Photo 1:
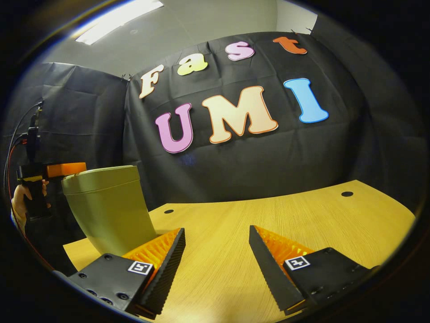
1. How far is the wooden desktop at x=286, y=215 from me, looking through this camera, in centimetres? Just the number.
43.2
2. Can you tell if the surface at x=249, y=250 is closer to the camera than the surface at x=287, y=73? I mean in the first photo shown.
Yes
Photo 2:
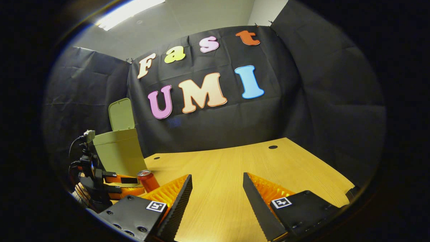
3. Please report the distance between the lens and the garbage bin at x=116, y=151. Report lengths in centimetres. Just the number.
32.2
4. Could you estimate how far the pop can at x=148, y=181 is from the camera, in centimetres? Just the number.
29.0
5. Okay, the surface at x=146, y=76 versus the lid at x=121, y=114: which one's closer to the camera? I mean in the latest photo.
lid at x=121, y=114
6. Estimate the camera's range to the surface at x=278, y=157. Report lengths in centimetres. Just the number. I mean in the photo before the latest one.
66.5
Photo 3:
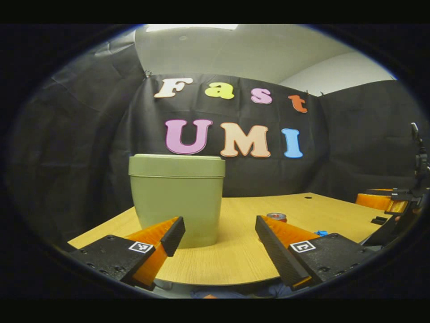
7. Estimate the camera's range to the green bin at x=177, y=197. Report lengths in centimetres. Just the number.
25.8
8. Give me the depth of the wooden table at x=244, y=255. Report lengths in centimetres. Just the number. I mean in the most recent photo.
26.8
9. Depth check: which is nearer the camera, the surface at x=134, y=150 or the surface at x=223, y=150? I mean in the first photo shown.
surface at x=223, y=150
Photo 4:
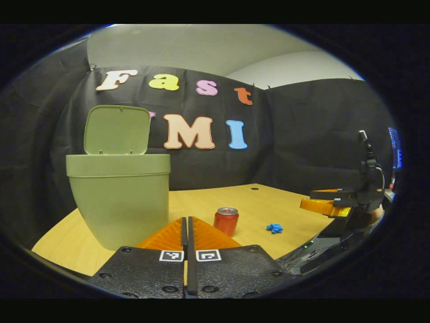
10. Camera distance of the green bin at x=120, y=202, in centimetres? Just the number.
18.7
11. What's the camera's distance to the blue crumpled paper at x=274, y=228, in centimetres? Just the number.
37.1
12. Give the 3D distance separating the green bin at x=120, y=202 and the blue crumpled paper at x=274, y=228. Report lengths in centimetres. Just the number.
42.8
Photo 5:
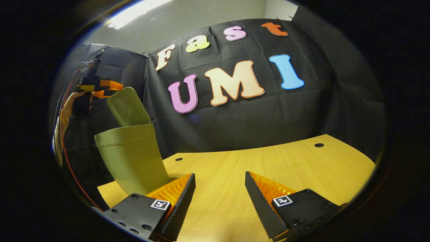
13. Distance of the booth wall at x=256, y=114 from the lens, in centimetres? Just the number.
67.9
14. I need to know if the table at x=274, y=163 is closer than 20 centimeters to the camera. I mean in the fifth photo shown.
No
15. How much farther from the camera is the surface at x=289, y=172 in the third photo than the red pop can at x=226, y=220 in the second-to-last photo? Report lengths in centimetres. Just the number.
58.9
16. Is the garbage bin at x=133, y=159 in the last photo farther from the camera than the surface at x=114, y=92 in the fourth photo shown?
No
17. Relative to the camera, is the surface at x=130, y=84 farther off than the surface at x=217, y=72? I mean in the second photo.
Yes
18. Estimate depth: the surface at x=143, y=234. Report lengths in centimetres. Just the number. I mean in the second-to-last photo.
22.3
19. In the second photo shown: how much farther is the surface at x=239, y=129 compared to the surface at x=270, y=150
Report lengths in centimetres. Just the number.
23.2
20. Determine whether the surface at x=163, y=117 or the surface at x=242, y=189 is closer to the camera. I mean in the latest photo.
surface at x=242, y=189
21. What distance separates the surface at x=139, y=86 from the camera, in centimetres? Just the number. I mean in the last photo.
98.8
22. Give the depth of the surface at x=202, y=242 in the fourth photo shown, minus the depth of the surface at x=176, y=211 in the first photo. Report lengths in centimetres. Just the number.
-65.0
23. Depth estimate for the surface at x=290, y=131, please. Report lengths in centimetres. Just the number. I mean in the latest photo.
60.1
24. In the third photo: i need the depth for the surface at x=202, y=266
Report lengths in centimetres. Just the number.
22.8
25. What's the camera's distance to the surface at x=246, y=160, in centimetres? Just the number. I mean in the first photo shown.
72.7
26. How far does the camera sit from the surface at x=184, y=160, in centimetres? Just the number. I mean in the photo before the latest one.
88.3
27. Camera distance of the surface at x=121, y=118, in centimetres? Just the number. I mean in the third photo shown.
85.4
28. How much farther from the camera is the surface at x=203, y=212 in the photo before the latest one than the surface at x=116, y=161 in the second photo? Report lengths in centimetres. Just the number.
22.3
